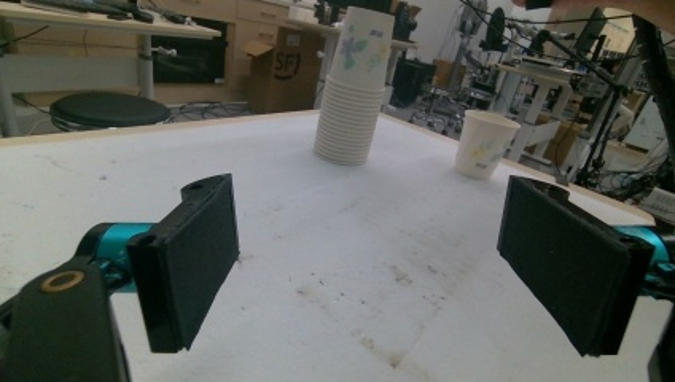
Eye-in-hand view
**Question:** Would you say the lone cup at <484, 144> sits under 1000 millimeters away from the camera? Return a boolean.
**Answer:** True

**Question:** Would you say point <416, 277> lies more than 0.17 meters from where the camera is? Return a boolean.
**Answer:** True

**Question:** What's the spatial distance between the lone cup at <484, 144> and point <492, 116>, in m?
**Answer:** About 0.06 meters

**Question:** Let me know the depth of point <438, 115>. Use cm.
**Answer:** About 375 centimeters

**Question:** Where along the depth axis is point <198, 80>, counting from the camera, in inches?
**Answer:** About 106 inches

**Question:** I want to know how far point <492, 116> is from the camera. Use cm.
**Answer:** About 49 centimeters

